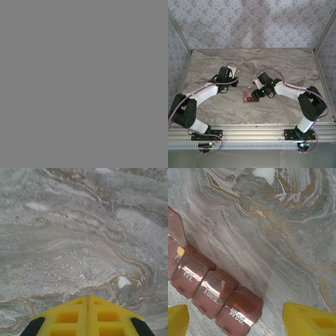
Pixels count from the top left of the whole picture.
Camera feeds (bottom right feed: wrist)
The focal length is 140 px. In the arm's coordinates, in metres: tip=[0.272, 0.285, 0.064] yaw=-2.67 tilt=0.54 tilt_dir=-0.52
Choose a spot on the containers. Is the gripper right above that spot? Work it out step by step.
Containers: at (207, 289)
Going straight down, the gripper lands at: (245, 299)
Offset right in the picture ≈ -0.033 m
Offset up in the picture ≈ 0.007 m
Picture right, in the arm's axes = (cos(yaw), sin(yaw)) = (cos(-2.67), sin(-2.67)) = (-0.891, -0.454)
Picture up, in the arm's axes = (-sin(yaw), cos(yaw)) = (0.454, -0.891)
Move = offset right * picture right + offset up * picture up = -0.033 * (-0.891, -0.454) + 0.007 * (0.454, -0.891) = (0.033, 0.009) m
Target = tip + move = (0.272, 0.285) + (0.033, 0.009) = (0.305, 0.294) m
Distance to move = sqrt(0.033^2 + 0.009^2) = 0.034 m
Lined up (within 0.02 m)? 0.034 >= 0.02, so no
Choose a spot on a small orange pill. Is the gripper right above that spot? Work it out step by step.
Small orange pill: at (180, 251)
Going straight down, the gripper lands at: (245, 299)
Offset right in the picture ≈ -0.061 m
Offset up in the picture ≈ 0.040 m
Picture right, in the arm's axes = (cos(yaw), sin(yaw)) = (cos(-2.67), sin(-2.67)) = (-0.891, -0.454)
Picture up, in the arm's axes = (-sin(yaw), cos(yaw)) = (0.454, -0.891)
Move = offset right * picture right + offset up * picture up = -0.061 * (-0.891, -0.454) + 0.040 * (0.454, -0.891) = (0.073, -0.008) m
Target = tip + move = (0.272, 0.285) + (0.073, -0.008) = (0.345, 0.277) m
Distance to move = sqrt(0.073^2 + (-0.008)^2) = 0.073 m
Lined up (within 0.02 m)? 0.073 >= 0.02, so no
